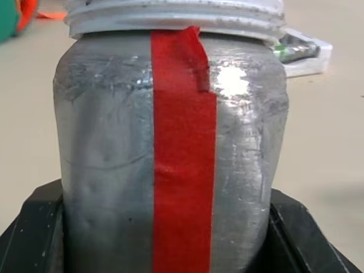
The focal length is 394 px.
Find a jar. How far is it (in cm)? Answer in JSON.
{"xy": [171, 196], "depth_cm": 6.3}
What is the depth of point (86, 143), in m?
0.067
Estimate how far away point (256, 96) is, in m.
0.064
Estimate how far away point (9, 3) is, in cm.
38.6
